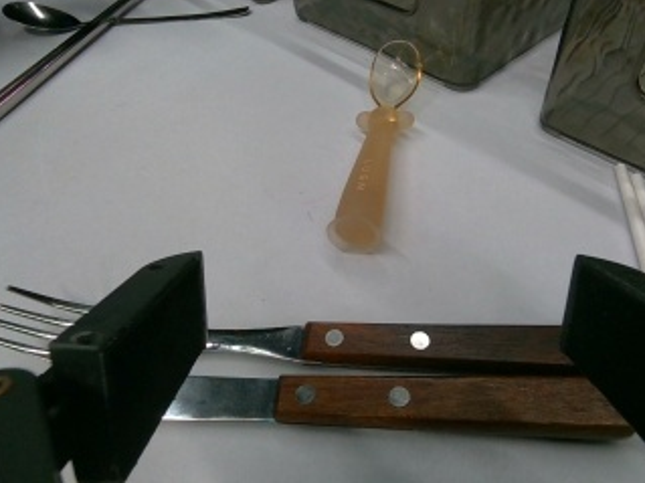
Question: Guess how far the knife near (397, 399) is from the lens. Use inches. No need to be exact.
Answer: 5 inches

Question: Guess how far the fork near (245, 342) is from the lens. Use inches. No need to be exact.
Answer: 6 inches

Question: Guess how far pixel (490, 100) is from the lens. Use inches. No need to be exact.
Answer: 9 inches

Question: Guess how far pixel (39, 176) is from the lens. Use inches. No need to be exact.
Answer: 9 inches

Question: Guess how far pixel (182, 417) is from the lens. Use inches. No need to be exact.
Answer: 5 inches

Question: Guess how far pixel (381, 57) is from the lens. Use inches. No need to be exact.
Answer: 10 inches

